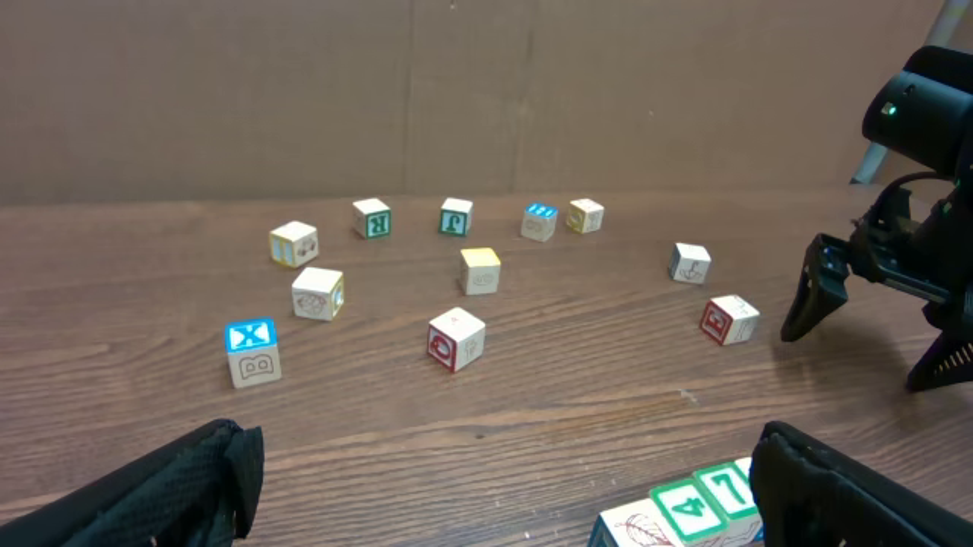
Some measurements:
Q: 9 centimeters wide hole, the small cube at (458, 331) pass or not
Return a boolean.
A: True
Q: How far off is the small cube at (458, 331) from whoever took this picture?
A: 35.0 centimeters from the camera.
